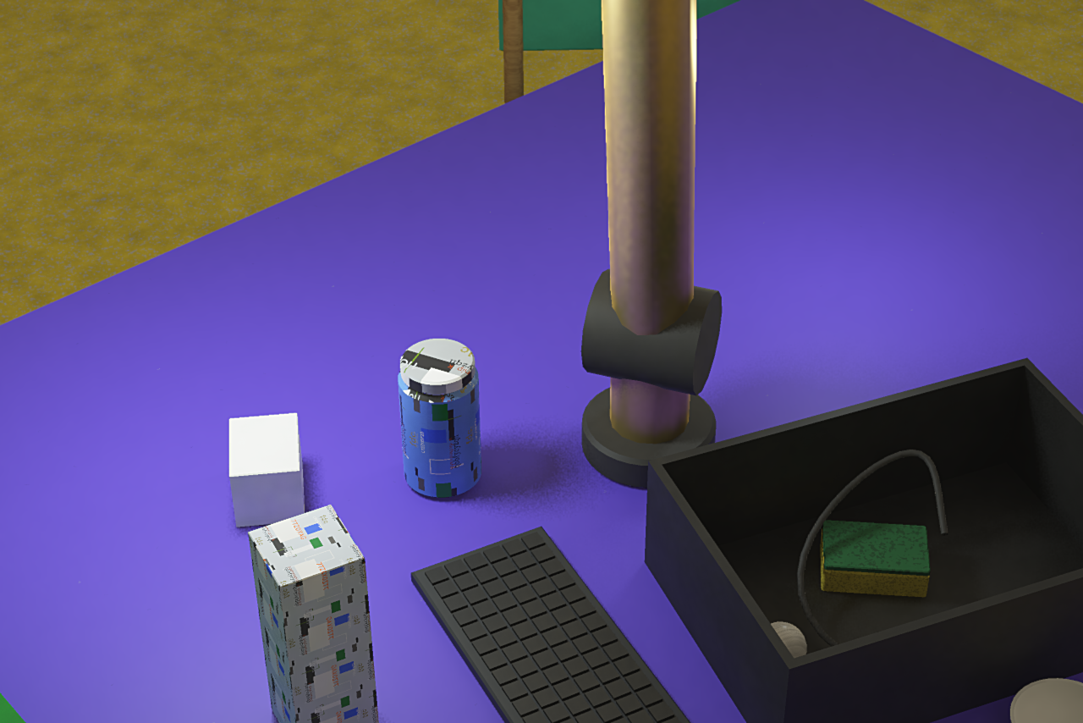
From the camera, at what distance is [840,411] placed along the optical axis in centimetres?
171.9

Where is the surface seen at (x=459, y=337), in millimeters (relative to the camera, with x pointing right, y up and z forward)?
(-84, 25, 2005)

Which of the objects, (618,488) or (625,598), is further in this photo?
(618,488)

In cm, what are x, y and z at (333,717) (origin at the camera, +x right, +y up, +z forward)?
(-16.5, -28.3, 154.5)

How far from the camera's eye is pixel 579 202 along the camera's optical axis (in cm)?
220.1

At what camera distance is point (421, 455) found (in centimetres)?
177.7

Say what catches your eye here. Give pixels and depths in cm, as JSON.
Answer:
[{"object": "sponge", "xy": [874, 558], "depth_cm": 169.4}, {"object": "block", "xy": [266, 469], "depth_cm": 174.8}]

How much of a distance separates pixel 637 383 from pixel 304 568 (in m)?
0.44

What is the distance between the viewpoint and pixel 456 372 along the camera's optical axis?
1.74 m

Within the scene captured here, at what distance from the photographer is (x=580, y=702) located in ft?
5.21

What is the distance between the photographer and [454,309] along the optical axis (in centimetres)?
204.3

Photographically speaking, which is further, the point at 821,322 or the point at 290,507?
the point at 821,322

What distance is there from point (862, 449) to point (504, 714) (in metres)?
0.42

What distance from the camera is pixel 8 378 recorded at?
195.5 centimetres

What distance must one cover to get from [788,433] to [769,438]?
1.8 cm

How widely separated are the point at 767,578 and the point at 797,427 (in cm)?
13.7

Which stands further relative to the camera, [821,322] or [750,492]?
[821,322]

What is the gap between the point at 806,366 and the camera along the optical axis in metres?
1.96
